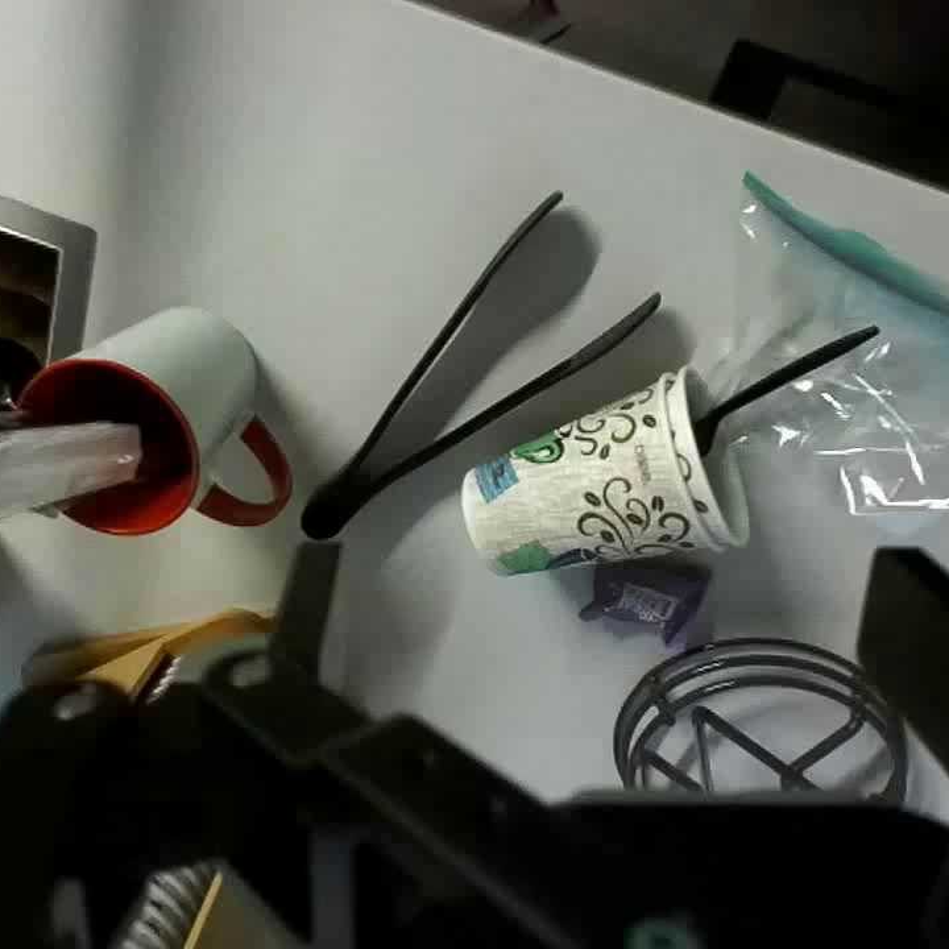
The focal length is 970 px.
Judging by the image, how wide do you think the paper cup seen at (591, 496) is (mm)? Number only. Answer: 72
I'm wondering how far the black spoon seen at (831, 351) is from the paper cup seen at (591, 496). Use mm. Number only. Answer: 138
